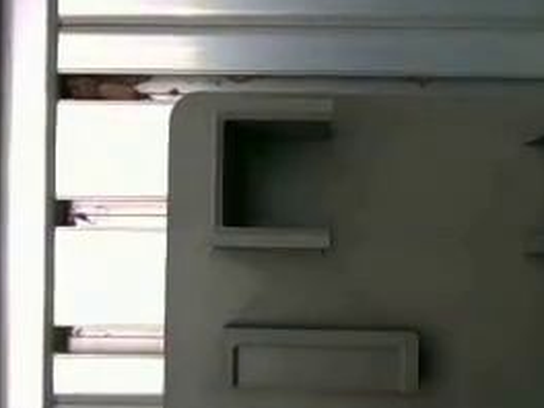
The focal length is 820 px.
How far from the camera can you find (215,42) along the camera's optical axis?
10.17 inches

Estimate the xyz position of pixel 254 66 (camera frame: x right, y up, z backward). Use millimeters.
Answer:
(-5, 43, -258)

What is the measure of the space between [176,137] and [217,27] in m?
0.037

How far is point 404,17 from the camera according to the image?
0.258 metres

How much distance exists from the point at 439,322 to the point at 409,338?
1.7 centimetres

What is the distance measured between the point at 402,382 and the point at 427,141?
7.3 cm

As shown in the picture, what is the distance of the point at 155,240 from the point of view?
0.837ft

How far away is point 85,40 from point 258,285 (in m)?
0.095

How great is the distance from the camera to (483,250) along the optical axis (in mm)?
247

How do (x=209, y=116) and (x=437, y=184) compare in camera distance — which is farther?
(x=437, y=184)

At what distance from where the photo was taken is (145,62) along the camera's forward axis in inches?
10.18

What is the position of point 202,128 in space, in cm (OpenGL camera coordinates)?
(-2.1, 2.3, -25.2)

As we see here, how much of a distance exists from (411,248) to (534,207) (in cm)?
3.9

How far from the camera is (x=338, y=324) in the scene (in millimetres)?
246

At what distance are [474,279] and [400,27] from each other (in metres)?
0.081

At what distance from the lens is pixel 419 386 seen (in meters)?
0.245

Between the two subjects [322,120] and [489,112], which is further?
[489,112]

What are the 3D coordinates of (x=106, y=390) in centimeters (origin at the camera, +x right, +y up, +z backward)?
(-5.2, -5.9, -25.4)

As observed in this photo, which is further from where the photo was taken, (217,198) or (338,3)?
(338,3)

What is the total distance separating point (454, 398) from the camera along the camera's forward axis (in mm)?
244

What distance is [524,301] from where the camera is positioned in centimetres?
24.6
